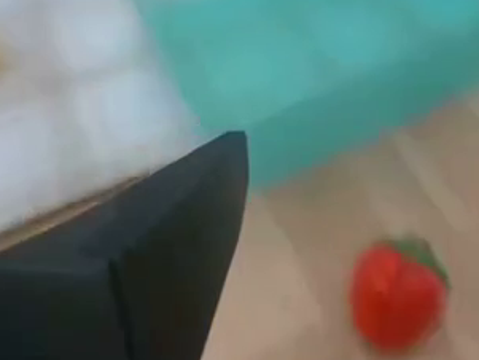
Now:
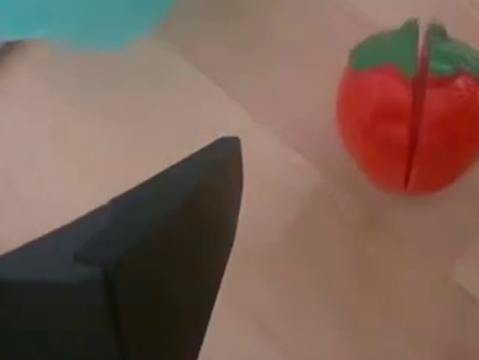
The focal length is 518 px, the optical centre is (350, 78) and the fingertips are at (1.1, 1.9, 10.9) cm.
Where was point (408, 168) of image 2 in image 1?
[383, 319]
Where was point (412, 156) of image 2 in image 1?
[387, 311]
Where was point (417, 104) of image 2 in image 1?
[400, 278]
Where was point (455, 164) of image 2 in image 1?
[411, 327]
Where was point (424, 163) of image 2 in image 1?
[393, 321]
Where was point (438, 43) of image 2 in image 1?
[423, 250]
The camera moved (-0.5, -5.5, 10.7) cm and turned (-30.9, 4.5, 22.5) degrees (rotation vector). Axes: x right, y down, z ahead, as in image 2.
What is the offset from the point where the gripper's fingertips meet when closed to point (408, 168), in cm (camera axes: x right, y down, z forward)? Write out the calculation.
In image 1: (383, 319)
Lens distortion: small
With the camera's turn undone = (383, 319) rotated by (30.9, -4.5, -22.5) degrees = (371, 10)
Parallax in y = 10 − 168 = -158 px
Pixels from centre = 10 − 78 = -68 px
Depth = (focal length × move down − pixels from centre × move ahead) ÷ parallax = (518 × (-5.5) − (-68) × 10.7) ÷ (-158) = (-2849 − (-727.6)) ÷ (-158) = -2121.4 ÷ (-158) = 13.4 cm
Right of the camera = (x − centre x) × depth ÷ focal length = (408 − 350) × 13.4 ÷ 518 = 1.5 cm
Down from the camera = (y − centre y) × depth ÷ focal length = (168 − 78) × 13.4 ÷ 518 = 2.3 cm
From the fingertips = (right, down, depth) − fingertips = (1.5, 2.3, 13.4) − (1.1, 1.9, 10.9) = (0.4, 0.4, 2.5) cm
Between the fingers? no
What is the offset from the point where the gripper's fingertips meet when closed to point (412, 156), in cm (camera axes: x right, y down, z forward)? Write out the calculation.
In image 1: (387, 311)
Lens distortion: small
With the camera's turn undone = (387, 311) rotated by (30.9, -4.5, -22.5) degrees = (372, 2)
Parallax in y = 2 − 156 = -154 px
Pixels from centre = 2 − 78 = -76 px
Depth = (focal length × move down − pixels from centre × move ahead) ÷ parallax = (518 × (-5.5) − (-76) × 10.7) ÷ (-154) = (-2849 − (-813.2)) ÷ (-154) = -2035.8 ÷ (-154) = 13.2 cm
Right of the camera = (x − centre x) × depth ÷ focal length = (412 − 350) × 13.2 ÷ 518 = 1.6 cm
Down from the camera = (y − centre y) × depth ÷ focal length = (156 − 78) × 13.2 ÷ 518 = 2.0 cm
From the fingertips = (right, down, depth) − fingertips = (1.6, 2.0, 13.2) − (1.1, 1.9, 10.9) = (0.5, 0.1, 2.3) cm
Between the fingers? no
